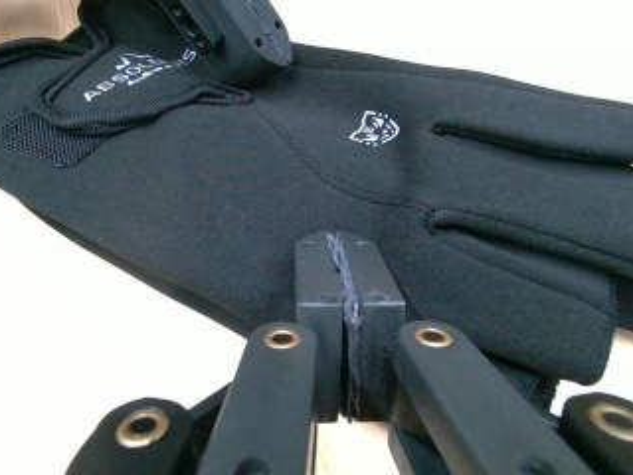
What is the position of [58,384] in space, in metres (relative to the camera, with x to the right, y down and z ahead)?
(-0.071, 0.040, 0.114)

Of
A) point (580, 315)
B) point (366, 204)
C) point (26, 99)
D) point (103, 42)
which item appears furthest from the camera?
point (103, 42)

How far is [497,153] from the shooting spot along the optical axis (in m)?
0.123

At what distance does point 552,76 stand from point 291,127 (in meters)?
0.104

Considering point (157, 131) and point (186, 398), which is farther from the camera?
point (157, 131)

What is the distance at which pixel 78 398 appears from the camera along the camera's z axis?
112mm

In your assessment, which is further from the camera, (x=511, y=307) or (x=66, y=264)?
(x=66, y=264)

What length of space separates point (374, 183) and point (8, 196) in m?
0.116

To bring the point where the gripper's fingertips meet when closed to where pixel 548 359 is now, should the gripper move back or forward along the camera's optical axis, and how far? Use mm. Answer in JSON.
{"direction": "back", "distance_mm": 19}

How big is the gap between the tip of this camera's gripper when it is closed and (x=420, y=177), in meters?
0.035

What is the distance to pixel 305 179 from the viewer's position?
123 mm

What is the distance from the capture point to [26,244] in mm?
124

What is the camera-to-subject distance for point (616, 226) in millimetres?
102

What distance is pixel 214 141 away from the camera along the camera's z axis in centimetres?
13.1

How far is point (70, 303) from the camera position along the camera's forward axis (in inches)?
4.88

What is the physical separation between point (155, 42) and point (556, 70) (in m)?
0.149

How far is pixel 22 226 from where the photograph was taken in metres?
0.126

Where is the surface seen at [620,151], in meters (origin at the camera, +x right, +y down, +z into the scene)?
(0.076, -0.022, 0.111)

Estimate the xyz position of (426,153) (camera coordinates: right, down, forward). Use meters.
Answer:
(0.032, -0.024, 0.127)

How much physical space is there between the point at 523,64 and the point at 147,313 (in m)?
0.159

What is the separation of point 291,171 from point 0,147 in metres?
0.094

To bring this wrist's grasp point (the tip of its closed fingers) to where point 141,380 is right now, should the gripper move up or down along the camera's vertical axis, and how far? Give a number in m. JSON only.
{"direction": "down", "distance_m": 0.030}

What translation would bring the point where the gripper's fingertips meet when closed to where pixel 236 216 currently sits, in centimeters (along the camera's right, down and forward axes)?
(-2.5, -1.2, 0.4)

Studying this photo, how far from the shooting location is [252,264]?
10.8cm

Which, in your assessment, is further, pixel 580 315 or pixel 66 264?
pixel 66 264

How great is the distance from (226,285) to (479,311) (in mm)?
60

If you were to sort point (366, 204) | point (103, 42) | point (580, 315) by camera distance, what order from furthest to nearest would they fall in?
point (103, 42) > point (366, 204) > point (580, 315)
